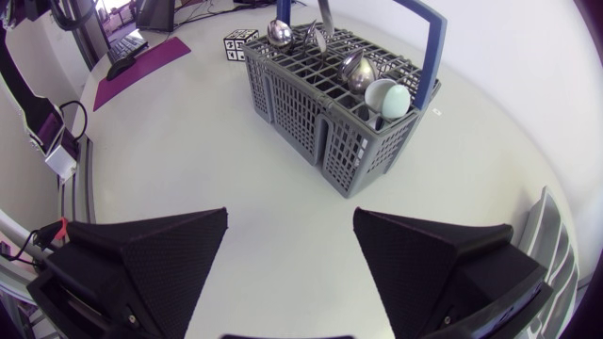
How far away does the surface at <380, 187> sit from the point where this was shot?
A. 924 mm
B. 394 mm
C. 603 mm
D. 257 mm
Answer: D
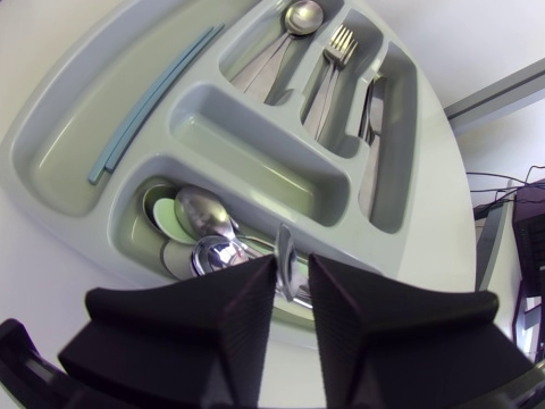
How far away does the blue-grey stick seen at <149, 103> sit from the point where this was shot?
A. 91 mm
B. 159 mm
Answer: B
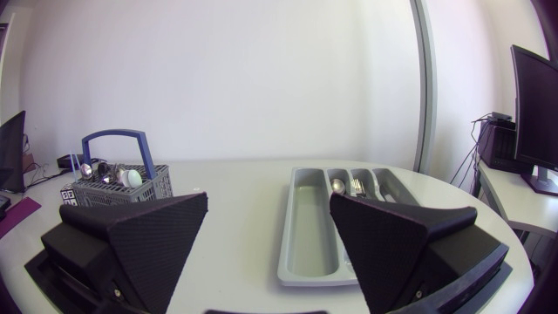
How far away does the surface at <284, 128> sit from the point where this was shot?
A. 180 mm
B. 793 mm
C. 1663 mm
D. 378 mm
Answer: B
